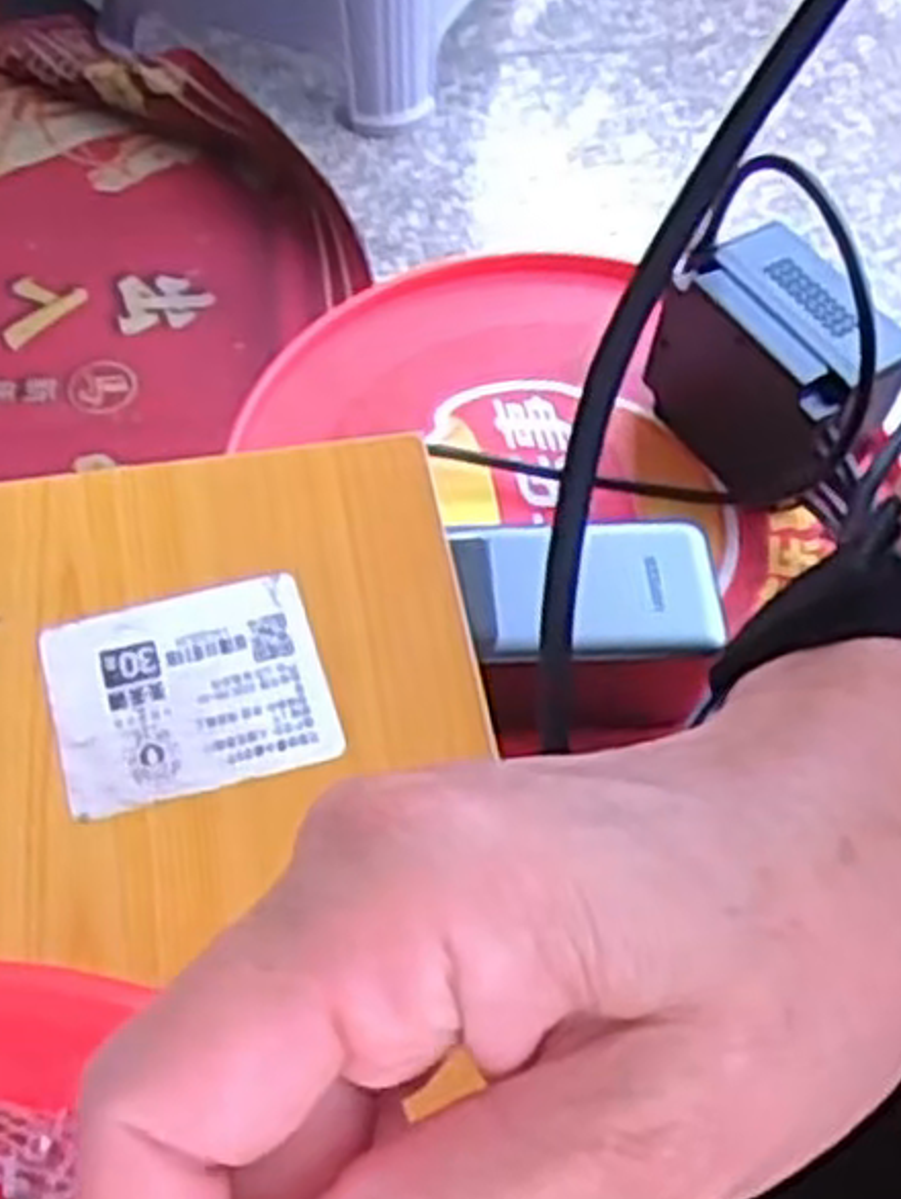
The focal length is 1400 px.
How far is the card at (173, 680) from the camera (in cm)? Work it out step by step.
Endpoints: (52, 727), (321, 660)
Physical span: about 6.1 cm
Span in pixels = sqrt((321 - 52)^2 + (727 - 660)^2) = 277 px
Distance = focal length * physical span / span in pixels = 1400 * 6.1 / 277 = 30.8 cm
